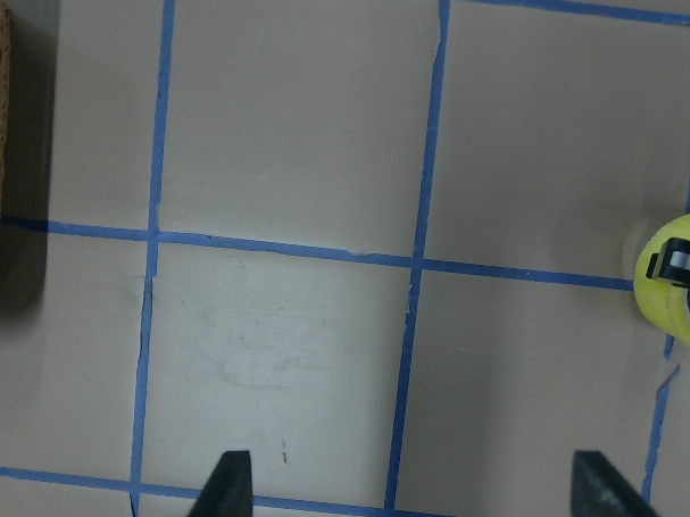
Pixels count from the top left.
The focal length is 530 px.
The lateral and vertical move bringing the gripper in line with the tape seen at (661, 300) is 23 centimeters to the right and 1 centimeter up.
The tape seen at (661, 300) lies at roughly 43 centimeters from the camera.
